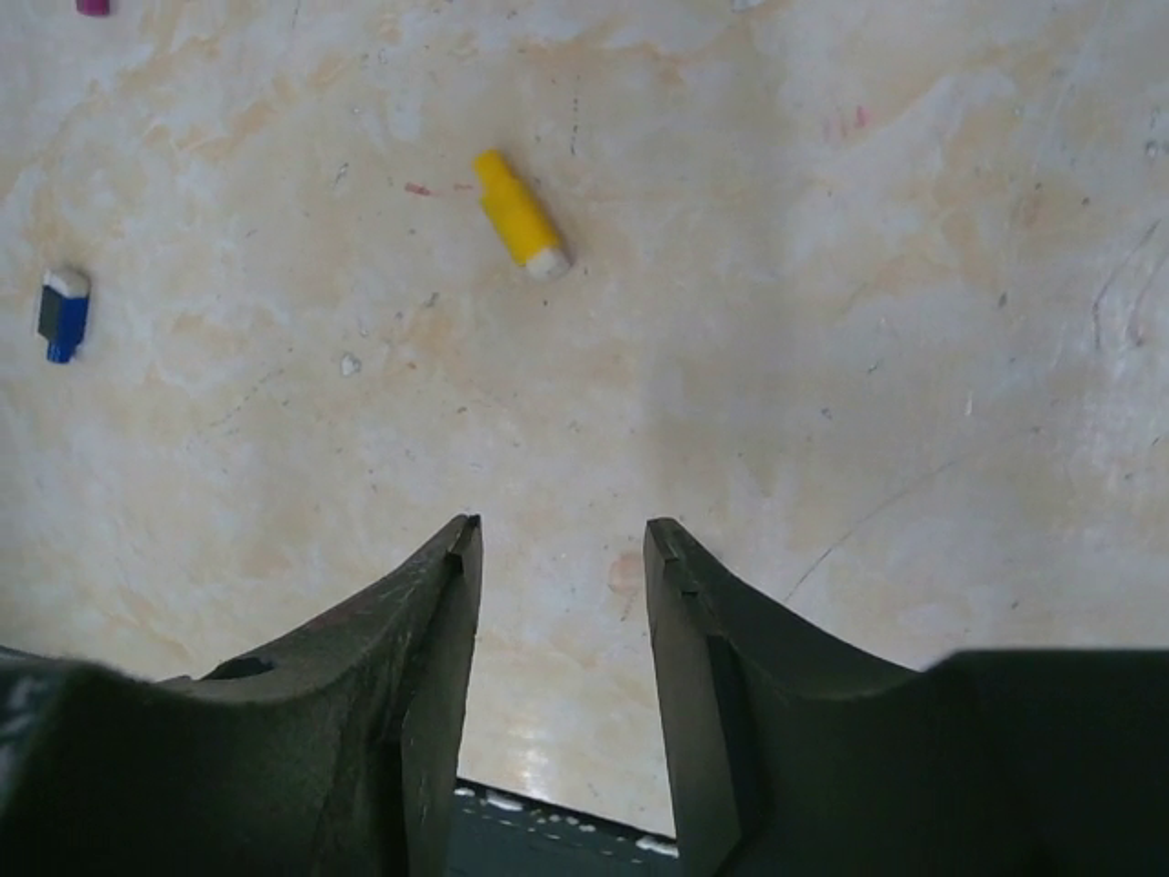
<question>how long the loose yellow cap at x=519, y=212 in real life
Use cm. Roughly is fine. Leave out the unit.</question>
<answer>4</answer>
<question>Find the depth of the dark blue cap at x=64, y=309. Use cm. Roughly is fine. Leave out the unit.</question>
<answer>30</answer>
